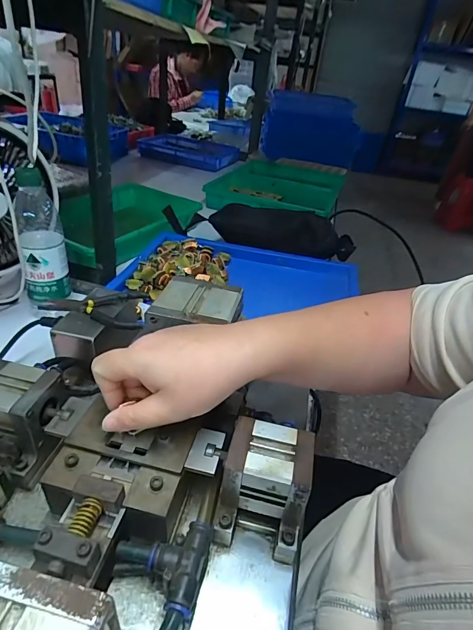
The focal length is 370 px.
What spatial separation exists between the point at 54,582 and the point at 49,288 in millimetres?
445

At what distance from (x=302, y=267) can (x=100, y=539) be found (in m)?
0.64

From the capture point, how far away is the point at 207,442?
0.32 meters

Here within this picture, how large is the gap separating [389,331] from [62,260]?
0.46 meters

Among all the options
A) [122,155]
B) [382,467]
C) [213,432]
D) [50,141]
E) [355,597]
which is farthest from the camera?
[122,155]

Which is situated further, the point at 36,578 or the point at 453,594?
the point at 36,578

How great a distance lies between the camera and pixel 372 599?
0.825 feet

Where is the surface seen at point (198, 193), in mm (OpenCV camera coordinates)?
(-146, -469, 1438)

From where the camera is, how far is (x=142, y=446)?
1.014 ft

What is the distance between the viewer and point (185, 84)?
2529 mm

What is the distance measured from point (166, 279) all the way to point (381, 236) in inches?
18.96

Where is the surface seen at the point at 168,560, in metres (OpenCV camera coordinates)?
(-0.049, 0.174, 0.265)

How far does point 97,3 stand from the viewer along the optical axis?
1.449 feet

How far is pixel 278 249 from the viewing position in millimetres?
795

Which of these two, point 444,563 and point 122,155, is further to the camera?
point 122,155

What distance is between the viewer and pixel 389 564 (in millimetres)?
226

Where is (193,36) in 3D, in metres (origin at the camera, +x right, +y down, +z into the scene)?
(-0.090, -0.581, 0.781)

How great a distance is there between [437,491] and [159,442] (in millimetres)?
205

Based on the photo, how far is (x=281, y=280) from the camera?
0.82 metres

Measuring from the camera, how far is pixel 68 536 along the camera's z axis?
0.24 metres

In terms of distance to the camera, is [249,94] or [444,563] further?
[249,94]

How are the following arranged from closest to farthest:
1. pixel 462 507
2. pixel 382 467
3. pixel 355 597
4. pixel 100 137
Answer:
pixel 462 507
pixel 355 597
pixel 100 137
pixel 382 467

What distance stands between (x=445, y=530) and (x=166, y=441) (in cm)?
20.6
